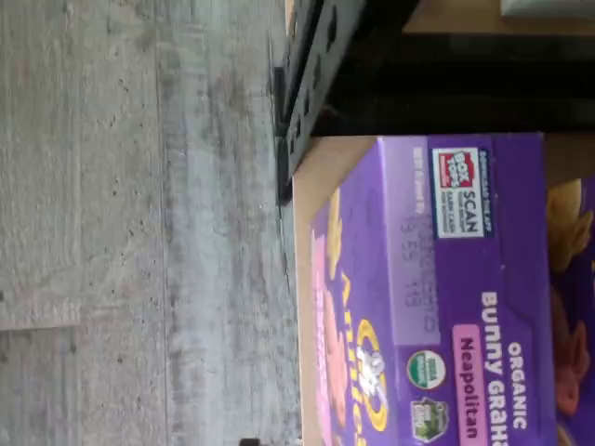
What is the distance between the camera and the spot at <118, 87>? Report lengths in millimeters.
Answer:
421mm.
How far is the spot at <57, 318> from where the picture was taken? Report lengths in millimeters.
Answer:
393mm.
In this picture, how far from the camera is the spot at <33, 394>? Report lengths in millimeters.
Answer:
385mm.
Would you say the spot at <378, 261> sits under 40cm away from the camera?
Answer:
Yes.
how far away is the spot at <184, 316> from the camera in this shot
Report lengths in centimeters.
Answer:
40.5cm.
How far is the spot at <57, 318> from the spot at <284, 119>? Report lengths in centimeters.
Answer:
21.1cm.
